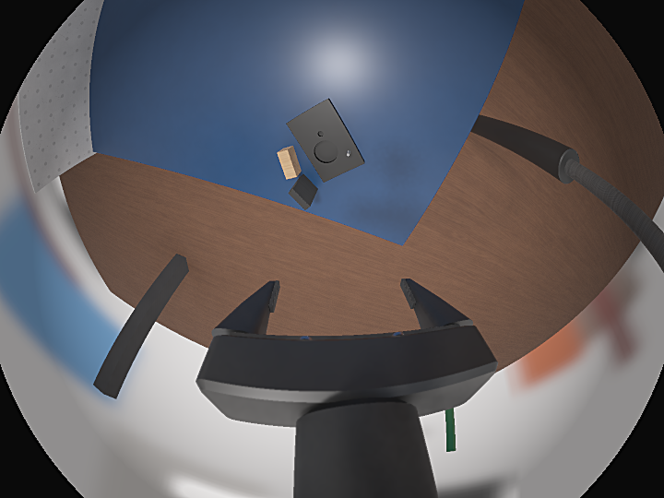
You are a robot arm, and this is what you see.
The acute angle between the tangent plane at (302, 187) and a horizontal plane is 90°.
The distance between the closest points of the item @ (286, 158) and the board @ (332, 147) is 0.7in.
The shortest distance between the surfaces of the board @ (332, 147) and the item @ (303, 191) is 0.9in.
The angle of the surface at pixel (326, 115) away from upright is 90°.
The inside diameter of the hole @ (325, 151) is 1.7in.
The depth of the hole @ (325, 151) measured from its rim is 0.4in.
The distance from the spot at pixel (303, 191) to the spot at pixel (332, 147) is 3.8in.
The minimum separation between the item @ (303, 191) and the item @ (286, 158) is 0.3in.
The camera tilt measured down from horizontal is 50°.
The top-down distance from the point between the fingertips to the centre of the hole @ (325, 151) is 2.1in.
